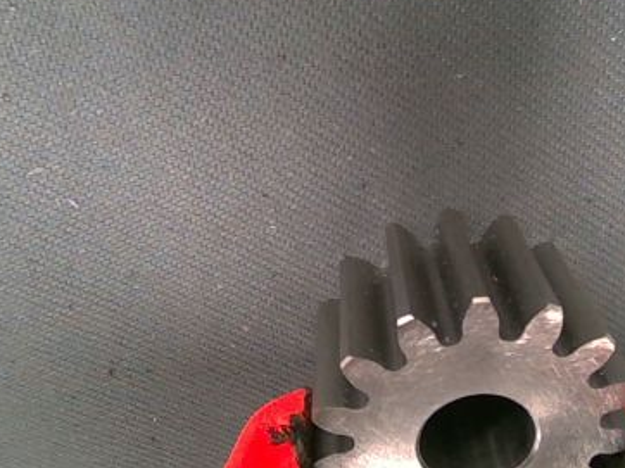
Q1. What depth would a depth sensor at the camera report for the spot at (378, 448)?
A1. Close to 7.8 cm.

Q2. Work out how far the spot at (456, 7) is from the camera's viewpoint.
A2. It's about 8.2 cm away.

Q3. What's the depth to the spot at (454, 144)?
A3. Maybe 9.0 cm.

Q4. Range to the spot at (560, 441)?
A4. Approximately 7.7 cm.

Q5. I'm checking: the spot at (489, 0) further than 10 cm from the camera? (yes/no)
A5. No.

